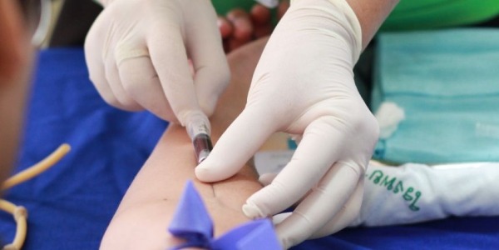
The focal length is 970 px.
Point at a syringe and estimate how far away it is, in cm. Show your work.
Pixel: (200, 136)
Edges: (196, 114), (203, 160)
Size in the image = sqrt((203 - 196)^2 + (160 - 114)^2) = 47 px
True size ≈ 3.4 cm
Depth = focal length * true size / size in the image = 970 * 3.4 / 47 = 70.2 cm
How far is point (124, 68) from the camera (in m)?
0.74
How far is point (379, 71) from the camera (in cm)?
89.6
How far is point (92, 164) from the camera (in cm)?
85.5
